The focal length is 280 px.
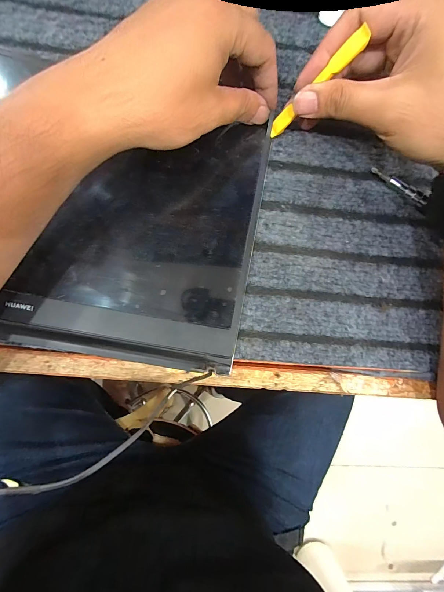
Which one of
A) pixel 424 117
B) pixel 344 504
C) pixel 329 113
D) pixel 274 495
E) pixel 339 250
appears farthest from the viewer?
pixel 344 504

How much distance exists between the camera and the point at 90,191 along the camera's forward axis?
20.8 cm

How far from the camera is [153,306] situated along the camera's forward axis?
209mm

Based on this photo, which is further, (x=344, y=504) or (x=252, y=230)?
(x=344, y=504)

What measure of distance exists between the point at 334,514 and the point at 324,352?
1.301 m

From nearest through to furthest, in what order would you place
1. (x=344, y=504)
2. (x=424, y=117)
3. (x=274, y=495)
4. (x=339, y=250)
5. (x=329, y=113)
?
1. (x=424, y=117)
2. (x=329, y=113)
3. (x=339, y=250)
4. (x=274, y=495)
5. (x=344, y=504)

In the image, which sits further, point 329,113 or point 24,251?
point 329,113

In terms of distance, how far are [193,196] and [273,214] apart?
0.067 metres

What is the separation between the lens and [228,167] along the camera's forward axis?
22.2 centimetres

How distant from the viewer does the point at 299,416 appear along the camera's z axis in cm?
44.6

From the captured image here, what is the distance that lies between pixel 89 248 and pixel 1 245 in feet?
0.216

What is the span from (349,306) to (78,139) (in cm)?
21.7

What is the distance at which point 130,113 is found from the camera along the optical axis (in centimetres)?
14.2

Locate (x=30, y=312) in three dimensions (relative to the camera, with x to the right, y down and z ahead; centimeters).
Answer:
(-14.0, 1.2, 20.1)

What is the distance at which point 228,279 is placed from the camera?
0.215 meters

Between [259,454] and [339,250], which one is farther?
[259,454]

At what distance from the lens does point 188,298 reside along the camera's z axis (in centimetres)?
21.2

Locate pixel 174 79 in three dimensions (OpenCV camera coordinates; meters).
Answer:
(-0.025, -0.112, 0.143)

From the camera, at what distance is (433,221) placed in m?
0.236

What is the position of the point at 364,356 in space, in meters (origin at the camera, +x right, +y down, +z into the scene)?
(0.117, 0.050, 0.227)

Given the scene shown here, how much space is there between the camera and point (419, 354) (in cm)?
23.1

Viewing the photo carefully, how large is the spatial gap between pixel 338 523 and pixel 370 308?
131.6cm

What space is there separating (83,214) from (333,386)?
240mm
